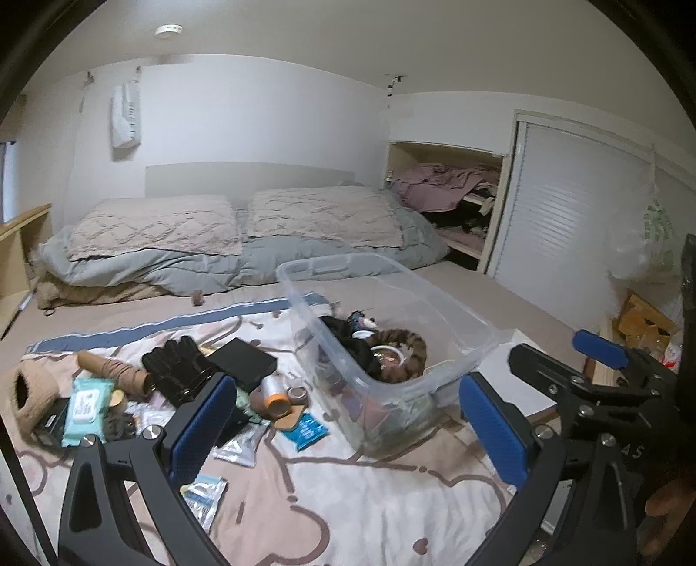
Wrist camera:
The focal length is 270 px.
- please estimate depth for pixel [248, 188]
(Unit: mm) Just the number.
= 1114
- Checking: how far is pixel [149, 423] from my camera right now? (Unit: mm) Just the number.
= 306
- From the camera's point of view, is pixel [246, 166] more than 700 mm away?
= yes
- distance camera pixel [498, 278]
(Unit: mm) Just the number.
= 1101
